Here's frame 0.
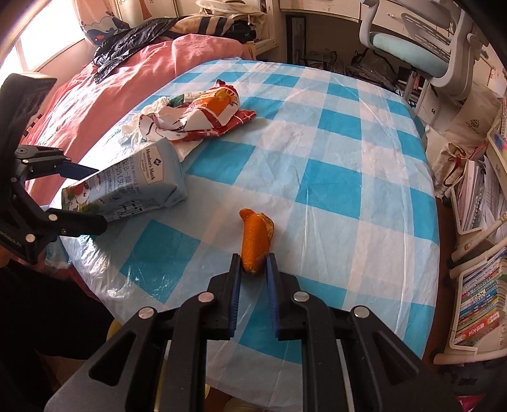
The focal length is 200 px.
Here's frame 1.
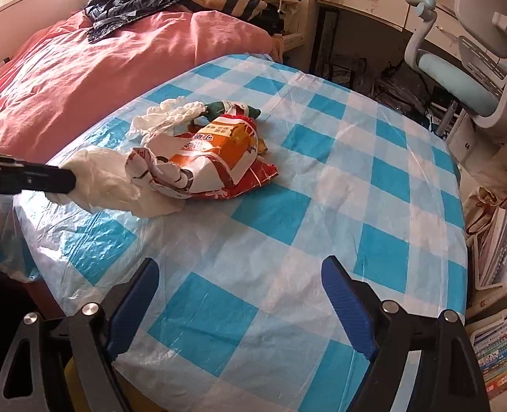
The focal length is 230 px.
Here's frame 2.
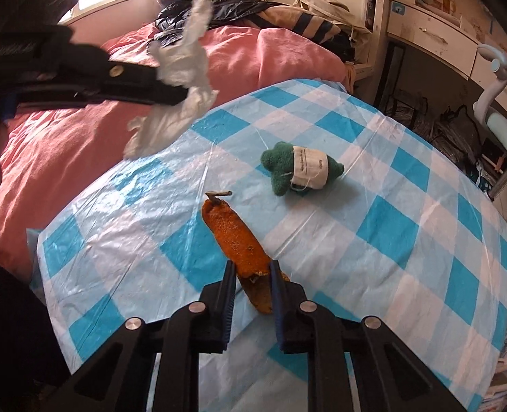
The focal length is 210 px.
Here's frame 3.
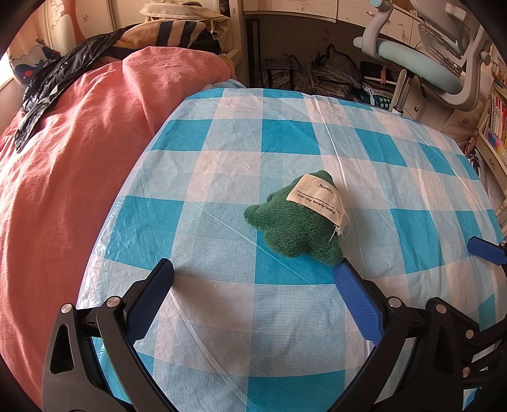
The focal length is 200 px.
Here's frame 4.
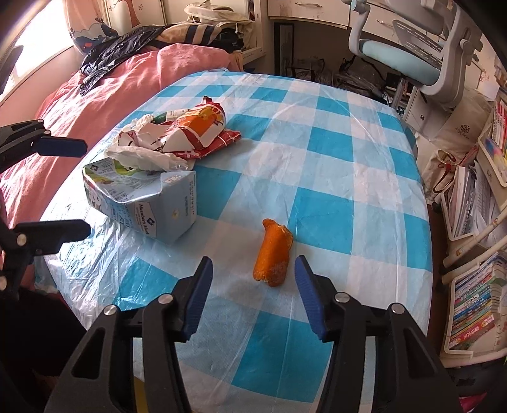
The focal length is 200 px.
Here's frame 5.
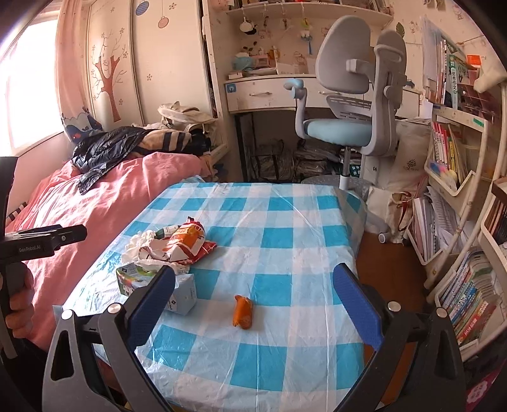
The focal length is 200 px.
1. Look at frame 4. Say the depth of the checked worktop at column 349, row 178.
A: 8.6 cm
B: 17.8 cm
B
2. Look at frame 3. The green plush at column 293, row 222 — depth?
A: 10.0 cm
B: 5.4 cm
A
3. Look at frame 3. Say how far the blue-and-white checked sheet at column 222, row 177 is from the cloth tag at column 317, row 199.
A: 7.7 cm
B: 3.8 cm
A
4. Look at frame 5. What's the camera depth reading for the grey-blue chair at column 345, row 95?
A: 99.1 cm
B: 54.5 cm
B
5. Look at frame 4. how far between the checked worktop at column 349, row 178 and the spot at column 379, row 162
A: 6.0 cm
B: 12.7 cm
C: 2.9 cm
A
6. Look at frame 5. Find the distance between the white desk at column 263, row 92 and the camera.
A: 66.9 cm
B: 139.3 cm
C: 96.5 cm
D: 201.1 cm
C
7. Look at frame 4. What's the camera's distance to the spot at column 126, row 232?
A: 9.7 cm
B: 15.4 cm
B
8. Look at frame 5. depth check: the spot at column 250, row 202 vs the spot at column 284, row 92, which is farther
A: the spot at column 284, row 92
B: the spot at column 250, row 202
A
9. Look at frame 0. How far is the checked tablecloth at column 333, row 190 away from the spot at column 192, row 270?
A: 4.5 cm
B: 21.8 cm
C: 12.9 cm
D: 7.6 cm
C
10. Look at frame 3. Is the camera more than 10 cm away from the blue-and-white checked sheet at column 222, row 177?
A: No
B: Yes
B
